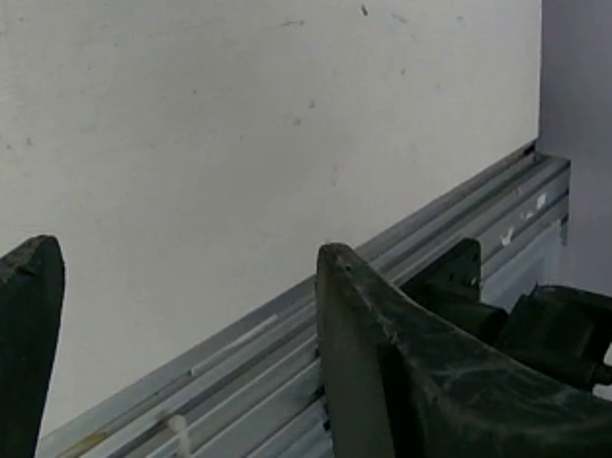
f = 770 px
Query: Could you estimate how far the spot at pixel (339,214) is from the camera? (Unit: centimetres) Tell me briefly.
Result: About 49.6 centimeters.
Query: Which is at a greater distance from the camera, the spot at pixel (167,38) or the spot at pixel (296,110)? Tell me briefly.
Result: The spot at pixel (296,110) is farther.
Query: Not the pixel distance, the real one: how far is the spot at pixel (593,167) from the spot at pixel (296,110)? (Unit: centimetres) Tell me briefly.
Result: Approximately 42.7 centimeters.
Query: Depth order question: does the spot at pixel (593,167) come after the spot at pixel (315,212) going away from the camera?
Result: yep
